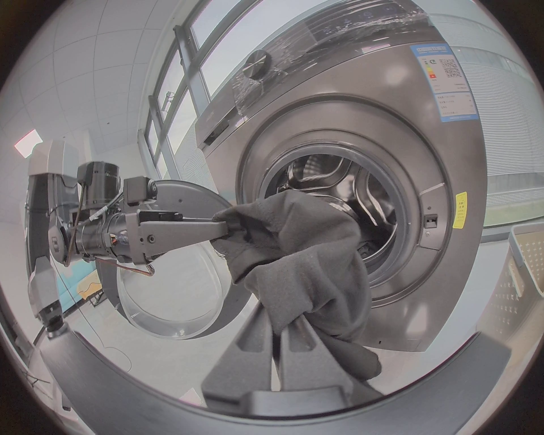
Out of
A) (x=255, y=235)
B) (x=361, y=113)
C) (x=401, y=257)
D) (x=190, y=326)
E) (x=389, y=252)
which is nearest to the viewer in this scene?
(x=255, y=235)

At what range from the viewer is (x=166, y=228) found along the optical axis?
10.0 centimetres

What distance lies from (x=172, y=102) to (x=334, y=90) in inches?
96.88

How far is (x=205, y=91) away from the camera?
3.594 feet

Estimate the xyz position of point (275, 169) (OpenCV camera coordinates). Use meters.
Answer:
(0.006, -0.094, 0.283)

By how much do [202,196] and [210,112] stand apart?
220mm

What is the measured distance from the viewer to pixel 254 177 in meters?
0.33

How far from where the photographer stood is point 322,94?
16.9 cm

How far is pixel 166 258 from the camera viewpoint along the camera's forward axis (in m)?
0.29

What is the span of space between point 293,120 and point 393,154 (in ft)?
0.54

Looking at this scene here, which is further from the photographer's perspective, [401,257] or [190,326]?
[190,326]

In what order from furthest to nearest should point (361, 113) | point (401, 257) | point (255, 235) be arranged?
point (401, 257) > point (361, 113) > point (255, 235)

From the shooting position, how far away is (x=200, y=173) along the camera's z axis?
1693 millimetres

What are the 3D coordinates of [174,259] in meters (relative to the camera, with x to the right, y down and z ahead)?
(-0.231, 0.100, 0.303)

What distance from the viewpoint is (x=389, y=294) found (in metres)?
0.24

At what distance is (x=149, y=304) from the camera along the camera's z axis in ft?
0.90

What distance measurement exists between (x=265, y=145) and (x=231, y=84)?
6.44 inches

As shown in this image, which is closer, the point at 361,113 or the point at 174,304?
the point at 361,113

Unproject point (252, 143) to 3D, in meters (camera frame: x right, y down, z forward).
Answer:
(-0.043, -0.154, 0.289)

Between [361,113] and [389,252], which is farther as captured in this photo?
[389,252]

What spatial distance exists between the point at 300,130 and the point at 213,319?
41.9cm

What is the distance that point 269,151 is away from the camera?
0.28m

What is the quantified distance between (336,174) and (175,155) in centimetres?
263.6
